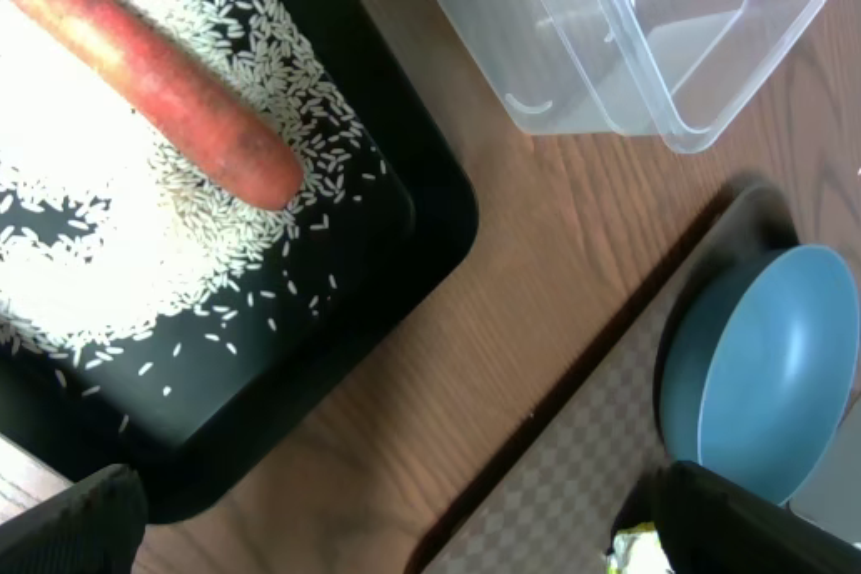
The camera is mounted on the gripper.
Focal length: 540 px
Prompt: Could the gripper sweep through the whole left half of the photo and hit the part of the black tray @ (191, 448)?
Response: Yes

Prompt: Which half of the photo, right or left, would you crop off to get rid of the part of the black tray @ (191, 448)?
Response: Left

